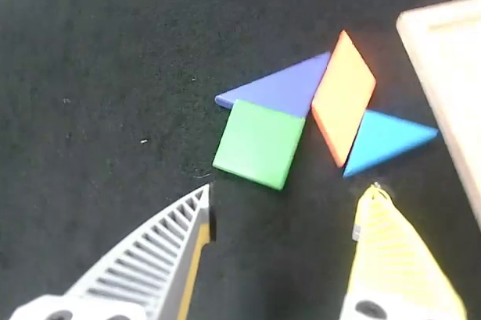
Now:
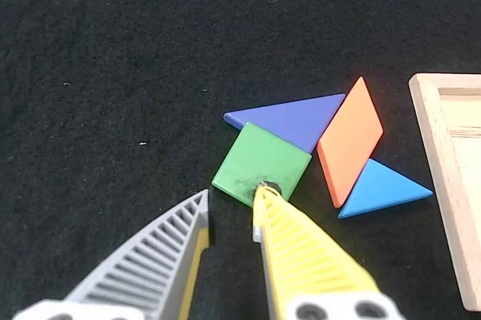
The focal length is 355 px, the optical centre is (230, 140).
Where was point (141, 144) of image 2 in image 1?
[142, 142]
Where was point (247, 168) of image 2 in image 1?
[243, 142]
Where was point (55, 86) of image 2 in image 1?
[55, 101]
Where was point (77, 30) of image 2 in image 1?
[67, 46]
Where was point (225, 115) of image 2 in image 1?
[216, 98]
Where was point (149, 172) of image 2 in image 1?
[152, 164]
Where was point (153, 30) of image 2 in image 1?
[137, 31]
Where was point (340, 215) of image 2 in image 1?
[345, 174]
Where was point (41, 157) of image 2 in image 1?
[50, 168]
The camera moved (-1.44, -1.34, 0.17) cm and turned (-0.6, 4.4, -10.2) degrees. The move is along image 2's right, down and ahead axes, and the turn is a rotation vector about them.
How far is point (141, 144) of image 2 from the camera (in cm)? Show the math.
In image 1: (142, 142)
Lens distortion: small
With the camera's turn undone = (142, 142) rotated by (0.6, -4.4, 10.2) degrees = (114, 120)
Shift in x = 114 − 141 = -27 px
Pixels from centre = 114 − 230 = -116 px
Depth = (focal length × move right − pixels from centre × move ahead) ÷ shift = (355 × (-1.44) − (-116) × 0.17) ÷ (-27) = (-511.2 − (-19.72)) ÷ (-27) = -491.48 ÷ (-27) = 18.2 cm
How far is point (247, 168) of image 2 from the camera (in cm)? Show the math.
In image 1: (243, 142)
Lens distortion: small
With the camera's turn undone = (243, 142) rotated by (0.6, -4.4, 10.2) degrees = (216, 138)
Shift in x = 216 − 247 = -31 px
Pixels from centre = 216 − 230 = -14 px
Depth = (focal length × move right − pixels from centre × move ahead) ÷ shift = (355 × (-1.44) − (-14) × 0.17) ÷ (-31) = (-511.2 − (-2.38)) ÷ (-31) = -508.82 ÷ (-31) = 16.4 cm
